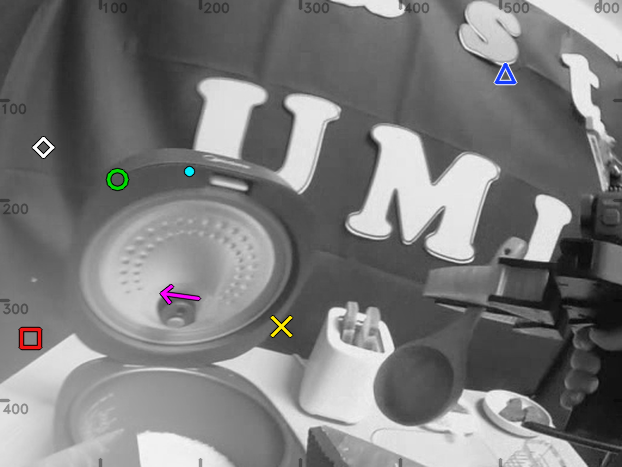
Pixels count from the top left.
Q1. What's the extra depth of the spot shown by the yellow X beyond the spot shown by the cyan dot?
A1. By about 60.3 cm.

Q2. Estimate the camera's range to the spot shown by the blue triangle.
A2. Close to 89.9 cm.

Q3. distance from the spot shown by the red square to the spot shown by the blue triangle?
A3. The distance is about 154.6 cm.

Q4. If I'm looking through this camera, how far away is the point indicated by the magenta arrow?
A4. 35.9 cm from the camera.

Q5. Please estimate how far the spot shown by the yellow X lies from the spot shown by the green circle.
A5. About 69.8 cm apart.

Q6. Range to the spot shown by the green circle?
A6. It's 26.1 cm away.

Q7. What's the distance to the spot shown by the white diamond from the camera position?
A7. Looks like 74.4 cm.

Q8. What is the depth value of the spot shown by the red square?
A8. That's 76.2 cm.

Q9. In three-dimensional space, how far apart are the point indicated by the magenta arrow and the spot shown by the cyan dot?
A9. About 15.6 cm apart.

